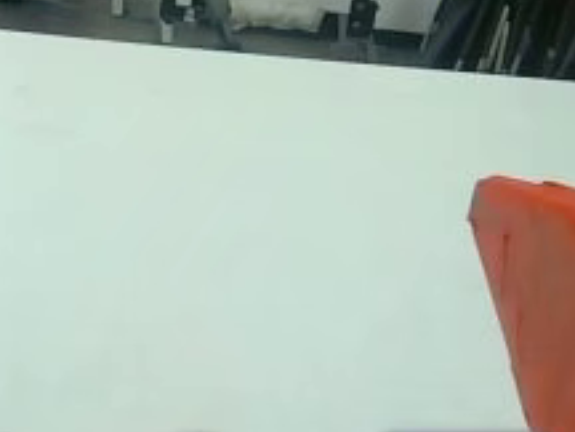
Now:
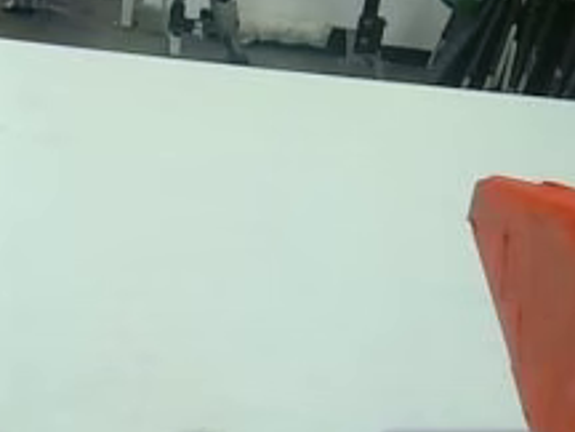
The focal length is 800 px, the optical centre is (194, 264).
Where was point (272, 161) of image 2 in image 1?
[268, 149]
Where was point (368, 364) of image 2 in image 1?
[368, 353]
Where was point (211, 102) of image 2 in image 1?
[205, 91]
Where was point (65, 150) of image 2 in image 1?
[59, 143]
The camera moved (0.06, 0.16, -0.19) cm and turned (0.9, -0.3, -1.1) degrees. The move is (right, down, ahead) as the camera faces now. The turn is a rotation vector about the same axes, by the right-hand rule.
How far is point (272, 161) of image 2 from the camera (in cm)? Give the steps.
In image 1: (268, 149)
Lens distortion: small
Corrected for the turn = (268, 149) rotated by (-0.9, 0.3, 1.1) degrees = (274, 163)
Parallax in x = 274 − 272 = 2 px, too small to triangulate
Depth ≈ 45.5 cm
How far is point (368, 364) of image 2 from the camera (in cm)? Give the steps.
In image 1: (368, 353)
Lens distortion: small
Corrected for the turn = (368, 353) rotated by (-0.9, 0.3, 1.1) degrees = (371, 369)
Parallax in y = 369 − 364 = 5 px, too small to triangulate
Depth ≈ 28.8 cm
